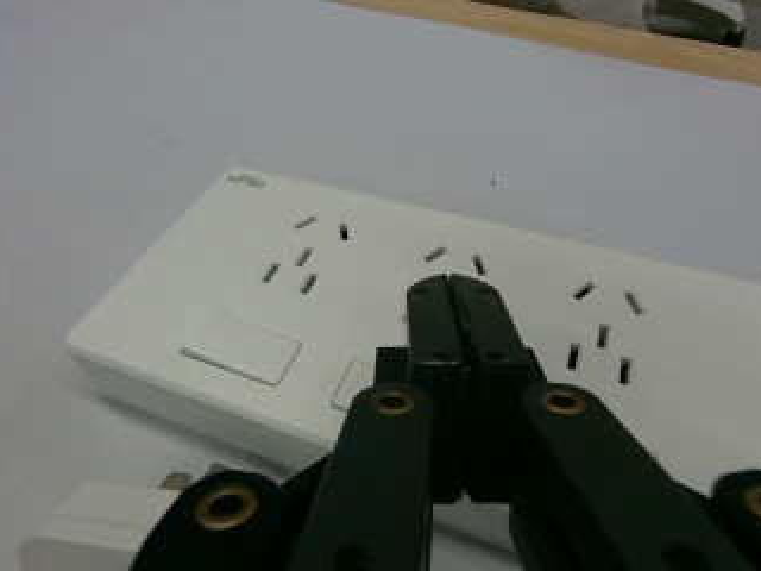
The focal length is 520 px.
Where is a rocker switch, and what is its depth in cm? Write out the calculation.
Position in the image: (239, 348)
Edges: (230, 372), (247, 325)
Size in the image = sqrt((247 - 230)^2 + (372 - 325)^2) = 50 px
Actual size: about 1.4 cm
Distance from the camera = focal length * actual size / size in the image = 520 * 1.4 / 50 = 14.6 cm
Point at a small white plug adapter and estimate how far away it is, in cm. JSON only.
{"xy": [108, 524], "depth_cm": 9.4}
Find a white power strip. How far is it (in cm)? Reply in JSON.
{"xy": [564, 358], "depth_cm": 13.0}
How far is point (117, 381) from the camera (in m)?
0.138
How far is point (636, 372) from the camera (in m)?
0.127
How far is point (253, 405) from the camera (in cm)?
12.4
